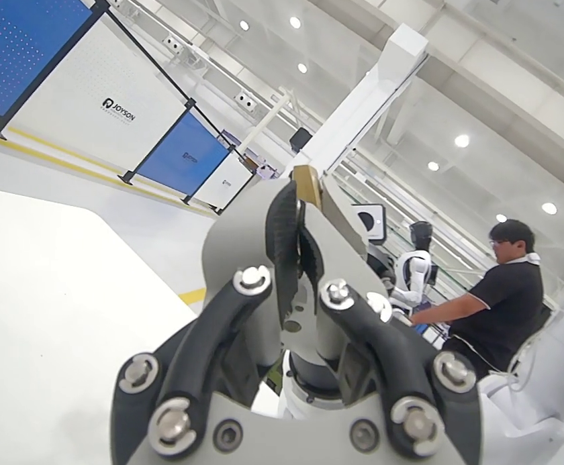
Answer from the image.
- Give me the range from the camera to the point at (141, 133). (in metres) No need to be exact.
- That's 3.3 meters.
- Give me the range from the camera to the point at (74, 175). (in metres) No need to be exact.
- That's 2.6 meters.
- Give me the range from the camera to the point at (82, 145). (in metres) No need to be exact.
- That's 2.9 meters.
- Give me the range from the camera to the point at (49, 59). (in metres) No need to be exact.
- That's 2.1 meters.
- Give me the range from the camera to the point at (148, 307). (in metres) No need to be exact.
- That's 0.6 meters.
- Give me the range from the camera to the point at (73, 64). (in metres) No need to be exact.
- That's 2.2 meters.
